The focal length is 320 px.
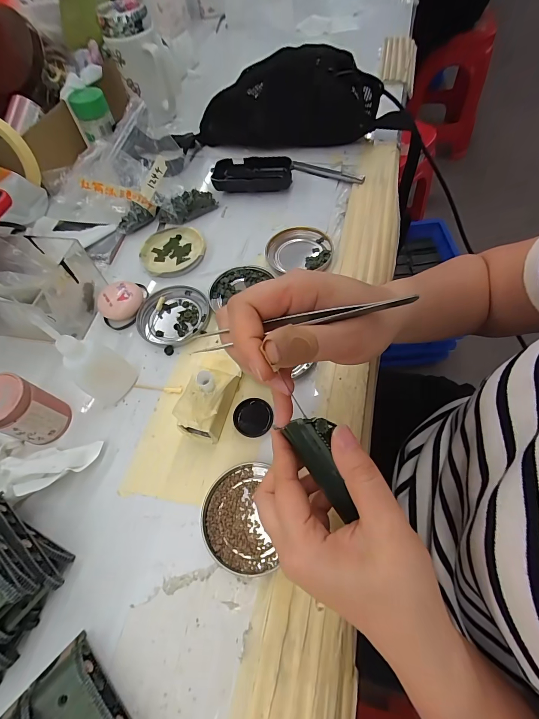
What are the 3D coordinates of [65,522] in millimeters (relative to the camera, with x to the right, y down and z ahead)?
(-171, 136, 271)

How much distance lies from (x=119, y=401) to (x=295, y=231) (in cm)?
28.5

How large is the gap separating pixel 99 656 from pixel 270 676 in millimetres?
121

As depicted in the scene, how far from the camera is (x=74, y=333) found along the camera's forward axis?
367 millimetres

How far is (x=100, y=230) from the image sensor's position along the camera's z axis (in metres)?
0.444

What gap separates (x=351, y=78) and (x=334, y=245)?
0.253 m

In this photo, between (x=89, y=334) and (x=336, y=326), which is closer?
(x=336, y=326)

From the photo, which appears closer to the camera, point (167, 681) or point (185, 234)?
point (167, 681)

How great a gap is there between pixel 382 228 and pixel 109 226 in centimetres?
35.9

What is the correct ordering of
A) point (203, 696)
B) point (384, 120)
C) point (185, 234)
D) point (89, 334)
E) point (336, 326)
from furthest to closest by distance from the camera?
1. point (384, 120)
2. point (185, 234)
3. point (89, 334)
4. point (203, 696)
5. point (336, 326)

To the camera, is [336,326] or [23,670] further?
[23,670]

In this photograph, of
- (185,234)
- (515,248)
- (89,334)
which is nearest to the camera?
(515,248)

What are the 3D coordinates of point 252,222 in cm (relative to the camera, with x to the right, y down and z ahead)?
(-2.2, -18.3, 43.8)

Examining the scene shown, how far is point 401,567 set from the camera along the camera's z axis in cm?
15.6

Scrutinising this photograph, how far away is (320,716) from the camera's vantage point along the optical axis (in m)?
0.198

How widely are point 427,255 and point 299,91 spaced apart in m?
0.761

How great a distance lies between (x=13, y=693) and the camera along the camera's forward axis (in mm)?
221

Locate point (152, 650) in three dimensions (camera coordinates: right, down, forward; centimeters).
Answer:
(-8.2, 20.4, 22.5)

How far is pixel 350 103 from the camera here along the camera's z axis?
1.562 feet

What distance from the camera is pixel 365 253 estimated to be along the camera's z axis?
1.267ft

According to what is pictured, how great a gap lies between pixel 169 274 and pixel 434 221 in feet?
3.274

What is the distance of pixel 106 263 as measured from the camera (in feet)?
1.360

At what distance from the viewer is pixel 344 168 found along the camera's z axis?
0.470 meters
